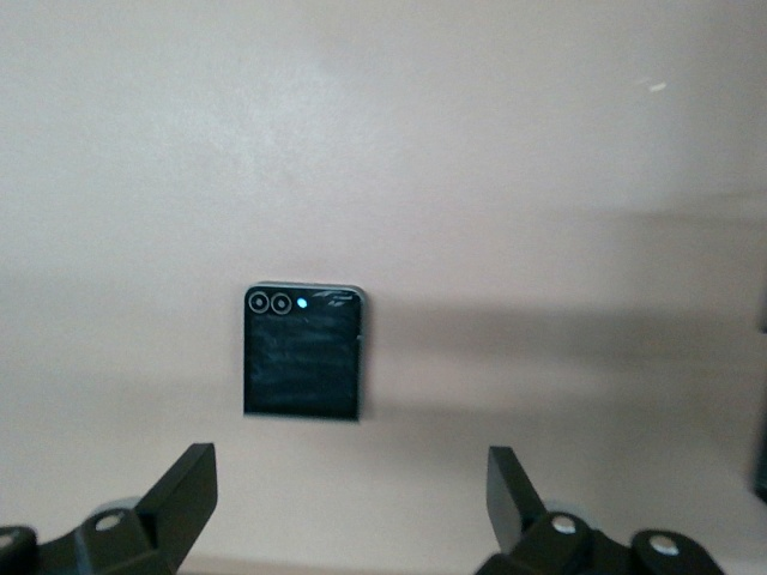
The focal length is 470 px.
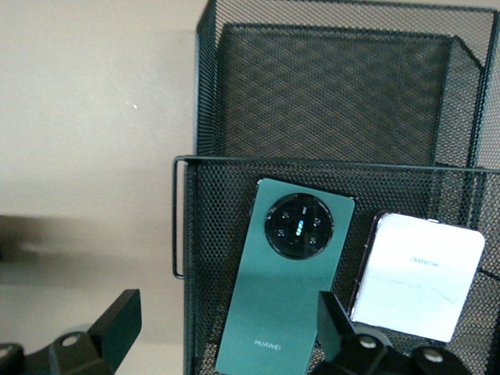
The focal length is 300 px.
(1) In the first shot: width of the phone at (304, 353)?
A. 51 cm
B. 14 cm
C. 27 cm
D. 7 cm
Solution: D
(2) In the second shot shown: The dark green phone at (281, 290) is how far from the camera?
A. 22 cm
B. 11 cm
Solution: A
